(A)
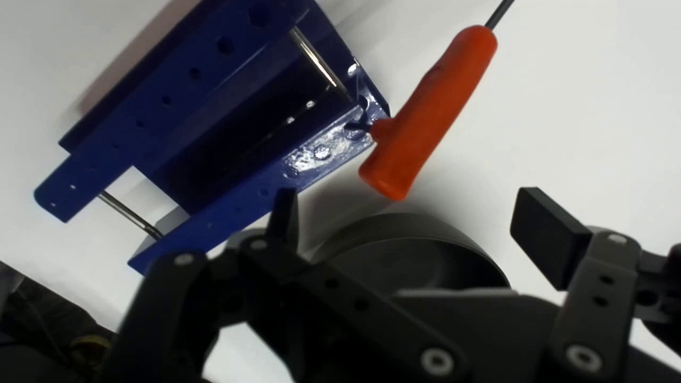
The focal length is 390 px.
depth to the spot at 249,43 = 14.6 centimeters
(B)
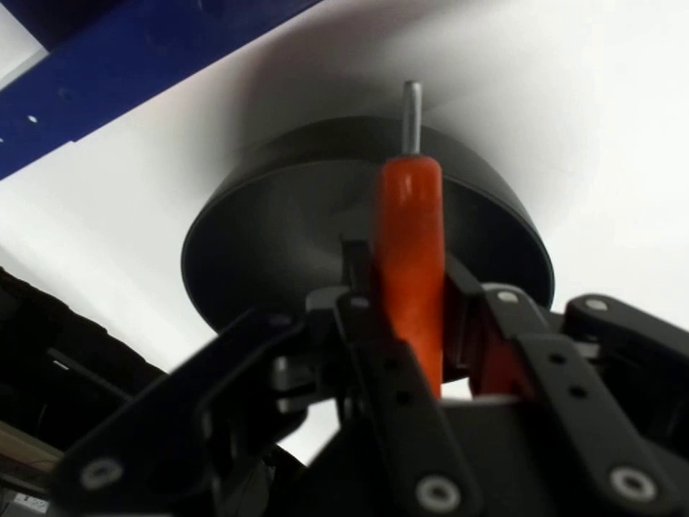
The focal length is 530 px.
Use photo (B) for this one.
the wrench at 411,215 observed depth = 14.8 centimeters
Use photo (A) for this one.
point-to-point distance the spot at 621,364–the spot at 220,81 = 15.2 centimeters
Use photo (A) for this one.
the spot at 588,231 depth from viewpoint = 12.8 centimeters
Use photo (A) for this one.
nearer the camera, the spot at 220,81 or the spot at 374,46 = the spot at 220,81
